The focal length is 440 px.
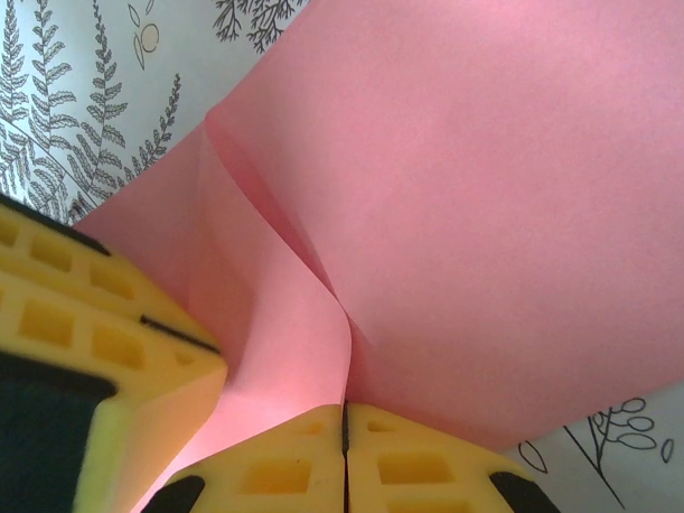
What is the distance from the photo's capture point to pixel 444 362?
0.084m

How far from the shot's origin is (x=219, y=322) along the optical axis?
0.108 metres

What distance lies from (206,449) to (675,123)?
0.123 m

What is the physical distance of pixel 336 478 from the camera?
62 mm

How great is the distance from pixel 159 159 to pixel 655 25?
11.0cm

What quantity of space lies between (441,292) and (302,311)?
0.031 metres

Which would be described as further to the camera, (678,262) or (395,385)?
(395,385)

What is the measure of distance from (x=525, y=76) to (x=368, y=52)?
0.102ft

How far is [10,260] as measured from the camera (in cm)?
7.4

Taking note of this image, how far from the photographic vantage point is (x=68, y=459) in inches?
2.45

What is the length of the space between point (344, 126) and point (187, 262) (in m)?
0.055

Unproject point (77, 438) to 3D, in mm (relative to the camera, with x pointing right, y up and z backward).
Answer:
(-38, -26, -62)

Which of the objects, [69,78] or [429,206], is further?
[69,78]

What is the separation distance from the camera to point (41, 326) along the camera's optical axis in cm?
7.0

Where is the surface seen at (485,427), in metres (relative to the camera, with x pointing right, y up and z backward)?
(0.027, -0.032, -0.081)

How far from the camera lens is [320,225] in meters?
0.095

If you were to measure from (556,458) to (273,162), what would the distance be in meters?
0.082

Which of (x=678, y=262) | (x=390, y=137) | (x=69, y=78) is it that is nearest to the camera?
(x=678, y=262)

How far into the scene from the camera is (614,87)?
6.9cm

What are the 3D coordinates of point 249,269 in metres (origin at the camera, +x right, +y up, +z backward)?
(-0.022, -0.003, -0.103)

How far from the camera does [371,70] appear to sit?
0.088 metres

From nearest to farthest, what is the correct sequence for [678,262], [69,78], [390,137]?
[678,262]
[390,137]
[69,78]

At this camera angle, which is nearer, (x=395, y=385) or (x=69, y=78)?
(x=395, y=385)
